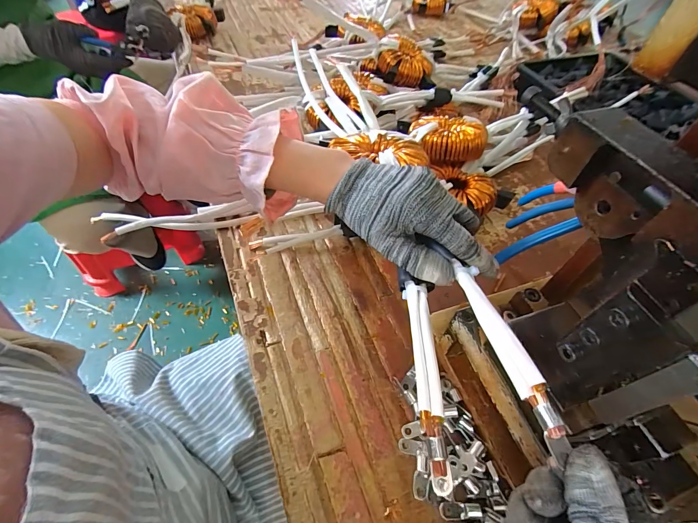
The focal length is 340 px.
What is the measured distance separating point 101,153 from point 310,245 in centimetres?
23.6

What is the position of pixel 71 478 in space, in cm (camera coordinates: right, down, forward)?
(-13.4, 10.5, 16.1)

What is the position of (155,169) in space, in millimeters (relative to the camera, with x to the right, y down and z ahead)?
(-161, -77, 279)

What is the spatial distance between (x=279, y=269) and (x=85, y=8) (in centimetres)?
155.7

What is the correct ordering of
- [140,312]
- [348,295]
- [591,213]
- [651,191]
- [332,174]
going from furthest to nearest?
1. [140,312]
2. [348,295]
3. [332,174]
4. [591,213]
5. [651,191]

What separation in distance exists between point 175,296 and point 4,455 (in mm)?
1170

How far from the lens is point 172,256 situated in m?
1.274

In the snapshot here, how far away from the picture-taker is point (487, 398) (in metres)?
0.313

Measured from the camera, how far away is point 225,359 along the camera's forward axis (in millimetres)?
443

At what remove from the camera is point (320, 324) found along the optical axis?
0.376 meters

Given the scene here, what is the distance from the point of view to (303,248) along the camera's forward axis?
1.442 ft

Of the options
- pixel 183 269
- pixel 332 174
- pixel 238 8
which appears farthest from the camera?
pixel 183 269

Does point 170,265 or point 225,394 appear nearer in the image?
point 225,394

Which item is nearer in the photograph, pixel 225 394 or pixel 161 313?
pixel 225 394

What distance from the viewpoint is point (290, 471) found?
28.9cm

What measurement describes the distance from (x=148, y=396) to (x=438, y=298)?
0.375 meters

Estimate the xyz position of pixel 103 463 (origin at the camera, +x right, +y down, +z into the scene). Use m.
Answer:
(-0.137, 0.113, 0.187)

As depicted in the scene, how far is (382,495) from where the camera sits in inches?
11.10

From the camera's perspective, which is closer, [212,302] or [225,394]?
[225,394]

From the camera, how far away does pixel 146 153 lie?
27.9 cm

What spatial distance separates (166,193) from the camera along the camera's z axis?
0.309 m

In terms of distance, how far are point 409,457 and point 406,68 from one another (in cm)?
62.8

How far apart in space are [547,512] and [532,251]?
0.363 m
